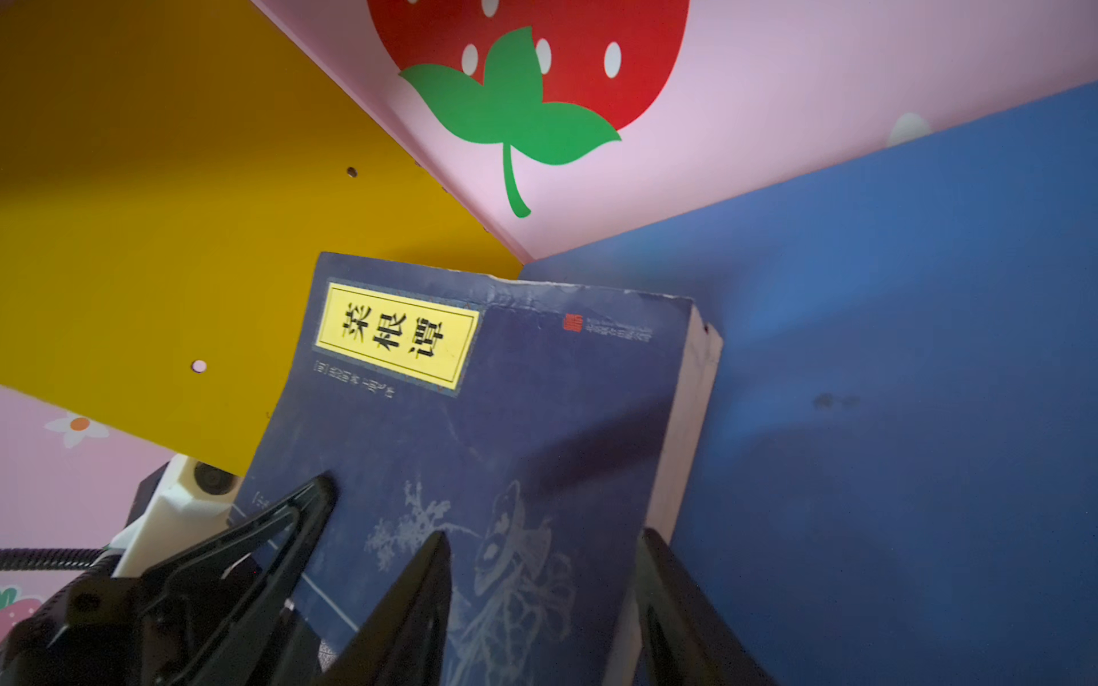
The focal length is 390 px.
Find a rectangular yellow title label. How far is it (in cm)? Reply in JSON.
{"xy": [406, 334], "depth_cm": 16.0}
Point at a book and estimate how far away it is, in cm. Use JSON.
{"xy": [497, 410], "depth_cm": 13.0}
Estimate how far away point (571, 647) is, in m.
0.10
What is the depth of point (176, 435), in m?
0.18
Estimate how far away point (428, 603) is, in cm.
7.7
